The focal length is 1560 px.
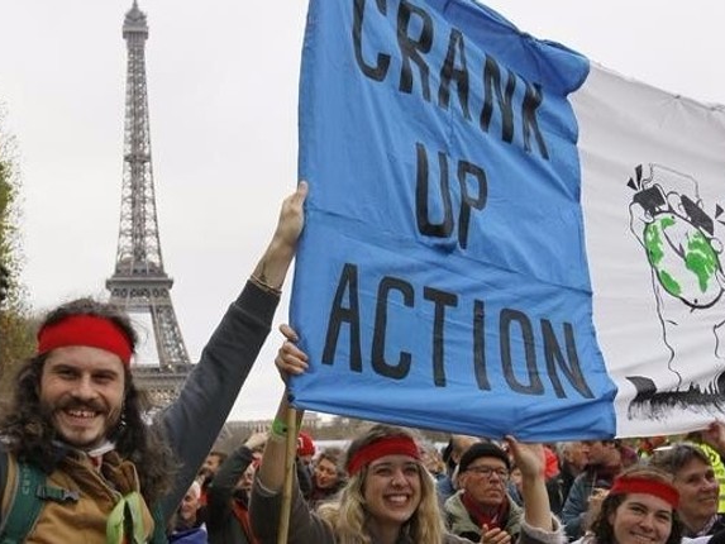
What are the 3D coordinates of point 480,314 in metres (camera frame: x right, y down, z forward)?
(0.36, 0.13, 4.77)

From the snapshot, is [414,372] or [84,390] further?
[414,372]

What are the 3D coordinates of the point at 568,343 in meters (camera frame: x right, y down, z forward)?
(0.69, 0.24, 5.21)

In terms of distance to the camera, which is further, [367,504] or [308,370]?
[367,504]

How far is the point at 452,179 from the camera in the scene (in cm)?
488

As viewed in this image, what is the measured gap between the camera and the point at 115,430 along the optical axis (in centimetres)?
361

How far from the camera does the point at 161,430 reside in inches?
148

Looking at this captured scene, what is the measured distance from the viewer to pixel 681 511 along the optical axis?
19.8 feet

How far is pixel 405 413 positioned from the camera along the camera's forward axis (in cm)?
430

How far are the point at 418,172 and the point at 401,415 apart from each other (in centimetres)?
81

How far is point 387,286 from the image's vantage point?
4.41 meters

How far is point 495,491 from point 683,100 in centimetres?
187

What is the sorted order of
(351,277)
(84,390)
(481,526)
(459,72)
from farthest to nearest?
(481,526) > (459,72) > (351,277) > (84,390)

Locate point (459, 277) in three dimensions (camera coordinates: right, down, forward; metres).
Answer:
(0.30, 0.02, 4.74)

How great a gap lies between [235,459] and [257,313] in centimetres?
367

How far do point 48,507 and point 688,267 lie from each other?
3.37 metres

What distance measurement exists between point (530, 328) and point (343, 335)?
3.29 ft

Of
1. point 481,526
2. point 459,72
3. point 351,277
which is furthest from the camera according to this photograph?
point 481,526

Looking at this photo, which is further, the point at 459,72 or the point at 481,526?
the point at 481,526

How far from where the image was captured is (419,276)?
4.55 m

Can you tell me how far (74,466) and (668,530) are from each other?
2.79 metres

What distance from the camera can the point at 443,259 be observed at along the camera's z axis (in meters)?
4.70

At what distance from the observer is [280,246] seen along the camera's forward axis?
4.11 metres
